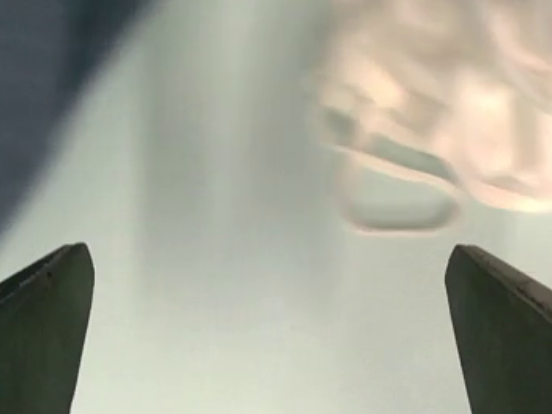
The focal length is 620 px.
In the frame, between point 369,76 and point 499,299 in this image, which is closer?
point 499,299

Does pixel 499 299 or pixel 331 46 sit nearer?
pixel 499 299

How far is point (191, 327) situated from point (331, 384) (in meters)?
0.064

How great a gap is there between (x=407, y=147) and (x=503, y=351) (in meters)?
0.159

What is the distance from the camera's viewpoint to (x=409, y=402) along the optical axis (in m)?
0.258

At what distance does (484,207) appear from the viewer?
0.841ft

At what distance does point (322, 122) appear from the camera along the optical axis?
0.257 metres

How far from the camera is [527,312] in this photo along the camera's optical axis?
0.098 m

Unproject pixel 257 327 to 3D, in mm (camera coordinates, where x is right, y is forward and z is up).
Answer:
(-8, 257, -51)

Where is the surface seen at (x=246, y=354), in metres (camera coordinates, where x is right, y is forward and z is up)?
(-0.012, 0.257, -0.063)

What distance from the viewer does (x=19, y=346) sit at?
0.325 ft

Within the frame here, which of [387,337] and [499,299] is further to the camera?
[387,337]

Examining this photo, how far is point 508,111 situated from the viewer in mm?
255

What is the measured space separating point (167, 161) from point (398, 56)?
0.103 metres

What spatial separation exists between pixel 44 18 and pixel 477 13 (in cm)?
16.7

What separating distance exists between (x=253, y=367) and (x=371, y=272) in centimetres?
6.4

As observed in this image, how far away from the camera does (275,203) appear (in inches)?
10.13

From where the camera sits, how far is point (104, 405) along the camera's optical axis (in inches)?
10.09

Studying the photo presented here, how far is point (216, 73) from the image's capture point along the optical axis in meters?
0.258

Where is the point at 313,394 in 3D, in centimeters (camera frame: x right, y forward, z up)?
(1.6, 25.7, -8.0)

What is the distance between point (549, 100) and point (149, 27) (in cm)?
16.3
